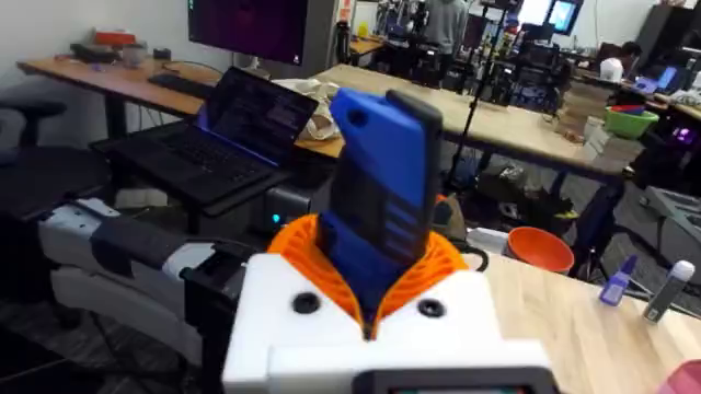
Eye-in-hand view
Of the point at [282, 120] and the point at [663, 186], nearest the camera position is the point at [282, 120].
Of the point at [177, 302] and the point at [295, 107], nearest the camera position is the point at [177, 302].
Of the point at [681, 18] and the point at [578, 240], nearest the camera position is the point at [578, 240].
The direct distance between the point at [681, 18] and the point at [542, 218] works out to 424 cm.
The point at [542, 218] is at a depth of 243 cm.
